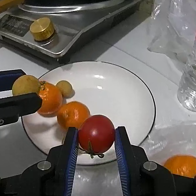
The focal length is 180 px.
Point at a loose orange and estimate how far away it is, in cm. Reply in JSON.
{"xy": [182, 164], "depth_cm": 15.4}
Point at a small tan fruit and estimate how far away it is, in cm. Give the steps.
Position in the image: (66, 87)
Edges: (60, 80), (71, 97)
Apparent size = √((71 − 60)² + (97 − 80)²) = 20 px
Actual size ≈ 2.9 cm
Distance = focal length × actual size / apparent size = 180 × 2.9 / 20 = 26.1 cm
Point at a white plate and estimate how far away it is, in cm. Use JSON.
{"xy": [122, 80], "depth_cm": 27.8}
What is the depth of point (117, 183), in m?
0.18
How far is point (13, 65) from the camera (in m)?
0.35
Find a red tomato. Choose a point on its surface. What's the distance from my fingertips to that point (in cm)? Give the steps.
Where the fingertips would meet: pixel (97, 133), depth ≈ 12.9 cm
Red tomato: pixel (96, 133), depth ≈ 11.1 cm
Ahead = object depth − fingertip depth = 11.1 − 12.9 = -1.8 cm
Right of the fingertips ≈ -0.1 cm
Down from the fingertips ≈ -0.6 cm
Distance = √(ahead² + right² + down²) = √((-1.8)² + (-0.1)² + (-0.6)²) = 1.9 cm
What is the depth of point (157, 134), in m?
0.17
